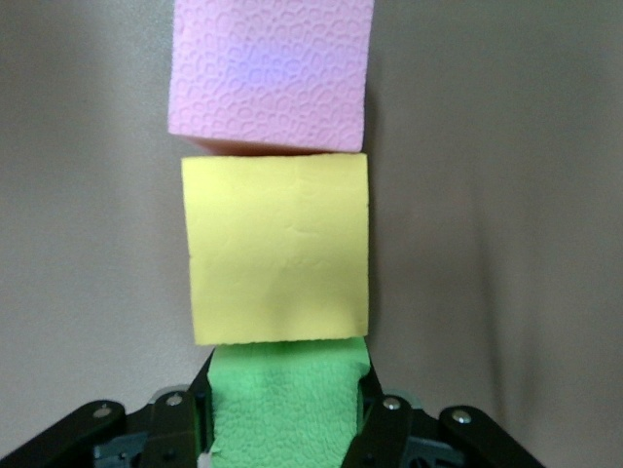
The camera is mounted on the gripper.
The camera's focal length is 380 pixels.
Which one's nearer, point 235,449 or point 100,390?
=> point 235,449
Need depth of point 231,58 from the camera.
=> 0.110 metres
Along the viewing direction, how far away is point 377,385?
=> 0.130 metres
